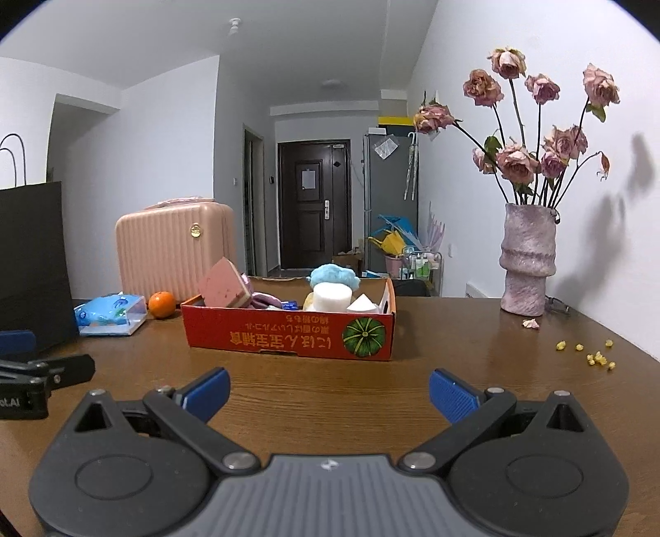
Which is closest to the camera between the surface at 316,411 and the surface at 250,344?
Measured from the camera, the closer of the surface at 316,411 and the surface at 250,344 is the surface at 316,411.
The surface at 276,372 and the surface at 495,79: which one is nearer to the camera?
Of the surface at 276,372 and the surface at 495,79, the camera is closer to the surface at 276,372.
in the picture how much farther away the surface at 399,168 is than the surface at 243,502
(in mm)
With the surface at 243,502 set to zero depth, the surface at 399,168 sits at 2876 mm.
